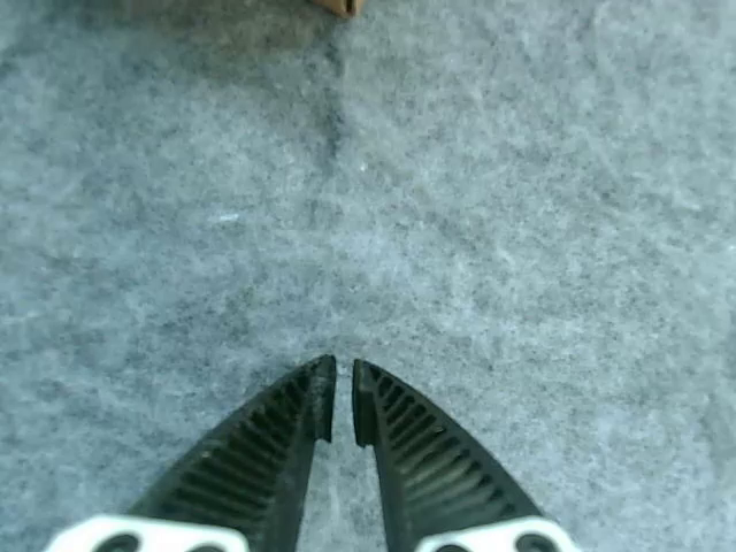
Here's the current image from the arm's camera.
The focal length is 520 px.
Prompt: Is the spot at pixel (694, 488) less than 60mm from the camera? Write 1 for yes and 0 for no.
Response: 0

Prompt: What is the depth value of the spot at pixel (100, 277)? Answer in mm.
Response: Depth: 129mm.

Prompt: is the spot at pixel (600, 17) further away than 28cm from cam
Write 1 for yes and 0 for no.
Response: 0

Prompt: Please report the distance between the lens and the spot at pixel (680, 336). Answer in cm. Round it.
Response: It's about 14cm away.

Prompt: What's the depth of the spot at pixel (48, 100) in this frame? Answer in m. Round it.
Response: About 0.13m.

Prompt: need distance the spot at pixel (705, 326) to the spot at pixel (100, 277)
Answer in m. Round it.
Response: The distance is about 0.16m.

